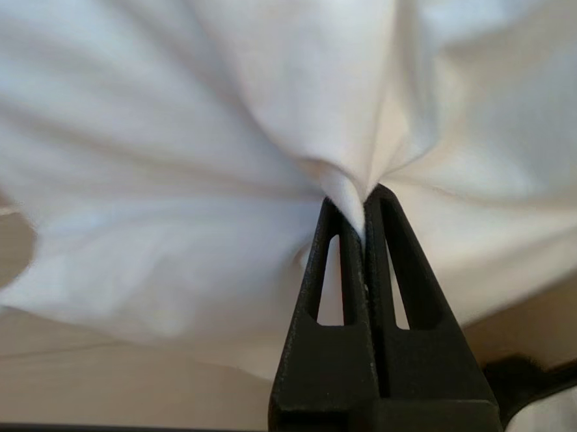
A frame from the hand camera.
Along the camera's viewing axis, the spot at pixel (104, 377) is 22.8 in out.
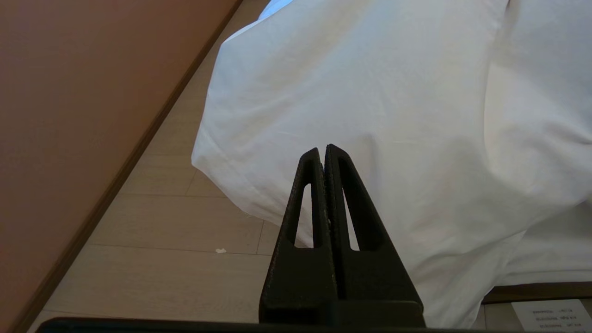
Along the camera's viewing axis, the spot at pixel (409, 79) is 9.5 in out.
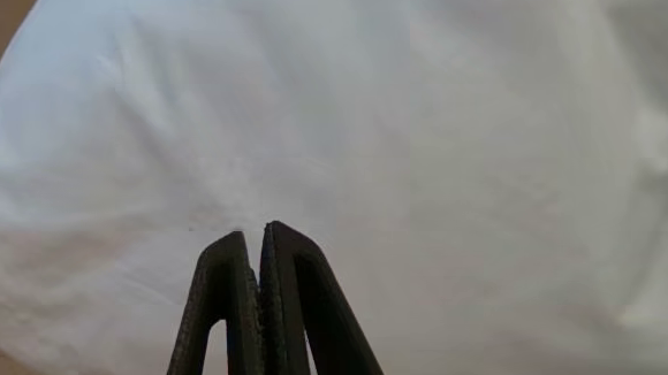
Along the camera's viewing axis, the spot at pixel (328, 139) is 11.0 in out.
